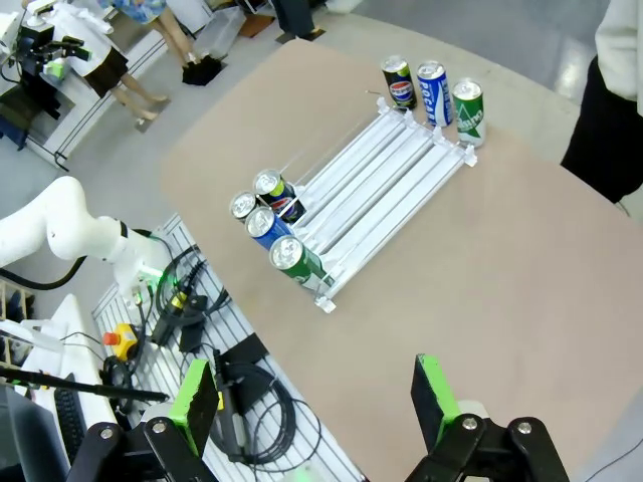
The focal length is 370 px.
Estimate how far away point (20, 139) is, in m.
2.670
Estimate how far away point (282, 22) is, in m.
2.292
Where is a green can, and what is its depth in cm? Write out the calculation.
Position in the image: (291, 256)
Edge pixels: (290, 277), (312, 252)
Span in pixels = sqrt((312 - 290)**2 + (277 - 252)**2) = 33 px
Actual span ~ 4.7 cm
Distance from the camera = focal length * actual span / span in pixels = 370 * 4.7 / 33 = 52.7 cm
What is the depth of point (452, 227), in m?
0.579
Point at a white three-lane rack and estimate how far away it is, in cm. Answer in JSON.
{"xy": [372, 188], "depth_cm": 66.1}
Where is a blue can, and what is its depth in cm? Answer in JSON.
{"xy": [432, 72], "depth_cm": 55.9}
